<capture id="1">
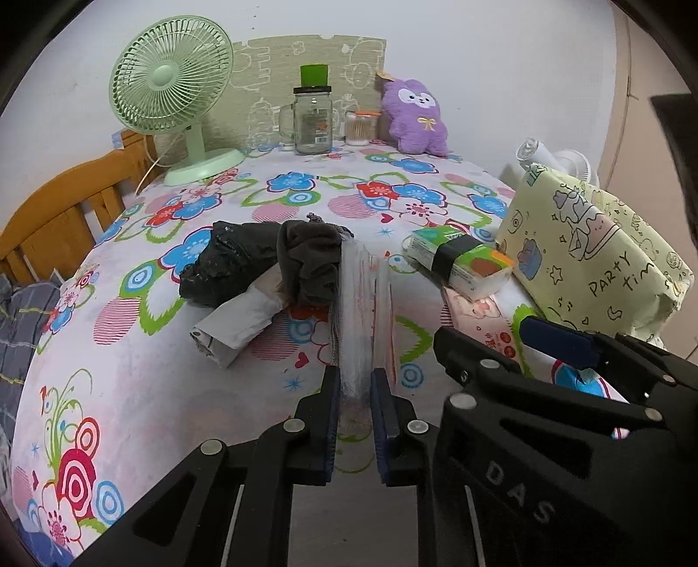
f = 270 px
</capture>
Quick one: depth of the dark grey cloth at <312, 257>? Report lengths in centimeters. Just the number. 14.8
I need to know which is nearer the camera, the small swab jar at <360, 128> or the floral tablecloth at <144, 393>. floral tablecloth
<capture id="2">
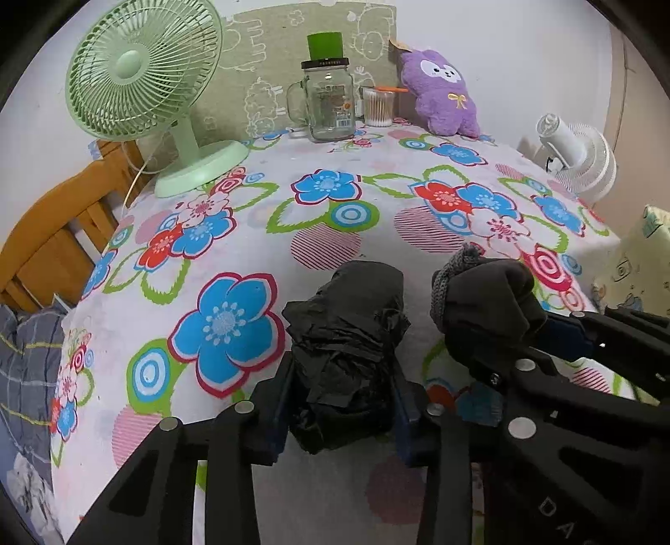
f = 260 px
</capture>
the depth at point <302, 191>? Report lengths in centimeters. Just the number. 25.1
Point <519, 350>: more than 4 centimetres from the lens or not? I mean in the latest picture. Yep.
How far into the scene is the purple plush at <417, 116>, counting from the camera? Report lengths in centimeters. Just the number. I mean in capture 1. 44.3
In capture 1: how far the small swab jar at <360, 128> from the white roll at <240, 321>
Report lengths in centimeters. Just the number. 51.7
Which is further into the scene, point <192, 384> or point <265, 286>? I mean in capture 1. point <265, 286>
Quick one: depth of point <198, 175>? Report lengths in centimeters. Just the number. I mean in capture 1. 37.6
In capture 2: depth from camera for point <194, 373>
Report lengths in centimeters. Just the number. 13.4
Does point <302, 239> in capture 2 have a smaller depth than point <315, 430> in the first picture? Nope.
